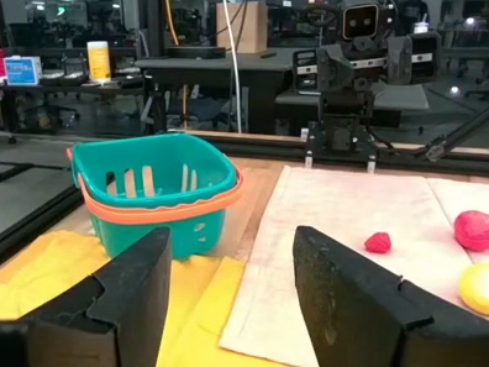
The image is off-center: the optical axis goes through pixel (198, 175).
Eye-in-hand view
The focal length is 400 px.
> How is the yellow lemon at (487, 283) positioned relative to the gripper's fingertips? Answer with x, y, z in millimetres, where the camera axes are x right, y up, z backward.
234, -72, -225
